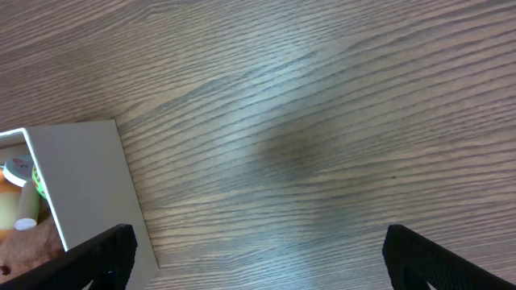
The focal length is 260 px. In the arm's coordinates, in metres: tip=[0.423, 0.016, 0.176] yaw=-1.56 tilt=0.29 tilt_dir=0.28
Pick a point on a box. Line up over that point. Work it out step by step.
Box: at (76, 150)
Where the gripper would land: (270, 151)
Error right in the picture ≈ -0.168 m
Error up in the picture ≈ 0.009 m
Picture right, in the arm's axes = (cos(yaw), sin(yaw)) = (cos(-1.56), sin(-1.56)) = (0.011, -1.000)
Picture up, in the arm's axes = (-sin(yaw), cos(yaw)) = (1.000, 0.011)
Move = error right × picture right + error up × picture up = -0.168 × (0.011, -1.000) + 0.009 × (1.000, 0.011) = (0.007, 0.168) m
Goal = tip + move = (0.423, 0.016) + (0.007, 0.168) = (0.430, 0.184) m
Distance to move = √(0.007² + 0.168²) = 0.168 m
Lined up before the move (within 0.02 m)? 0.168 ≥ 0.02, so no
